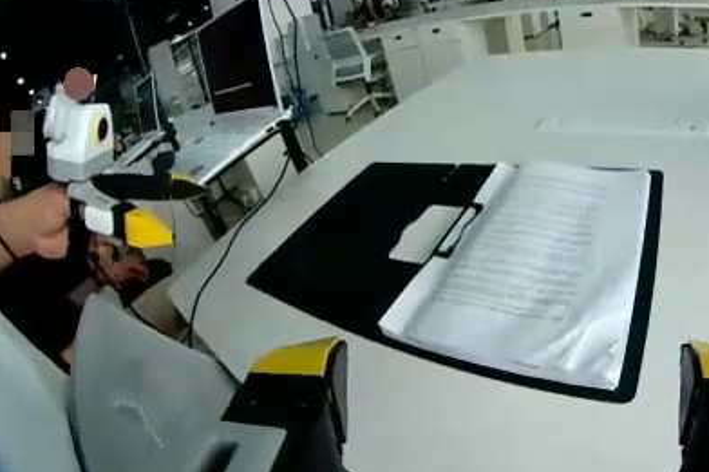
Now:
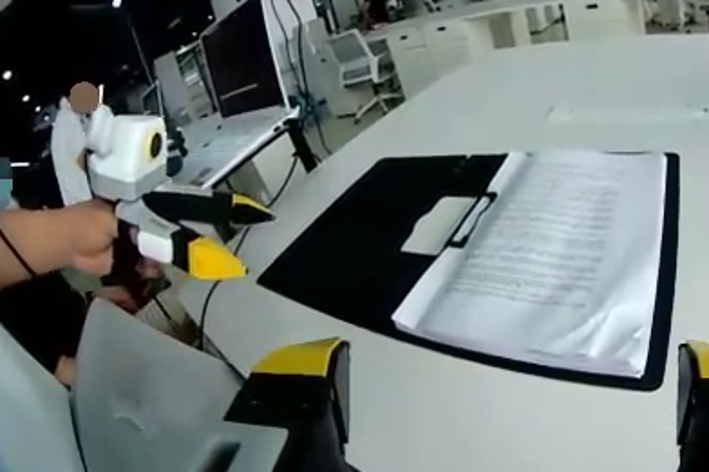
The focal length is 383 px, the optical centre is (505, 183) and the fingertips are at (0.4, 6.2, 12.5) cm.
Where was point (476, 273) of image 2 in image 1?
[460, 284]
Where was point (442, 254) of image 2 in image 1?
[428, 262]
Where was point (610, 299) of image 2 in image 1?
[588, 314]
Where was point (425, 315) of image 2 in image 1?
[411, 322]
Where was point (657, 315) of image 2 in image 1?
[632, 331]
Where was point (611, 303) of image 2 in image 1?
[588, 318]
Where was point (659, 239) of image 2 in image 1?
[638, 256]
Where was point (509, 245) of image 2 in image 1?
[493, 256]
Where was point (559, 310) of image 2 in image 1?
[539, 322]
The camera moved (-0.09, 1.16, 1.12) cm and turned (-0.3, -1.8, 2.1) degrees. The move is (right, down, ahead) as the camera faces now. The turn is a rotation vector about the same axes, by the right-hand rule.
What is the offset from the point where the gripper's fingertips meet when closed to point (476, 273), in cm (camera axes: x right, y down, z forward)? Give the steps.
In image 1: (460, 284)
Lens distortion: small
With the camera's turn undone = (460, 284) rotated by (0.3, 1.8, -2.1) degrees = (476, 283)
Disparity in y = 283 - 273 = 10 px
Pixels from centre = 283 - 183 = 100 px
Depth = (focal length * move down - pixels from centre * move ahead) / disparity = (383 * 1.16 - 100 * 1.12) / 10 = (444.28 - 112) / 10 = 332.28 / 10 = 33.2 cm
Right of the camera ~ -2.6 cm
Down from the camera ~ 8.0 cm
Offset = (right, down, depth) - fingertips = (-2.6, 8.0, 33.2) - (0.4, 6.2, 12.5) = (-3.0, 1.8, 20.7) cm
Would closing now pinch that exact spot? no
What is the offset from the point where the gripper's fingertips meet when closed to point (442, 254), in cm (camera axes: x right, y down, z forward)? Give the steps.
In image 1: (428, 262)
Lens distortion: small
With the camera's turn undone = (428, 262) rotated by (0.3, 1.8, -2.1) degrees = (443, 262)
Disparity in y = 262 - 254 = 8 px, too small to triangulate
Estimated depth ~ 38.1 cm
Right of the camera ~ -6.5 cm
Down from the camera ~ 7.2 cm
Offset = (right, down, depth) - fingertips = (-6.5, 7.2, 38.1) - (0.4, 6.2, 12.5) = (-6.9, 1.0, 25.6) cm
Would closing now pinch that exact spot? no
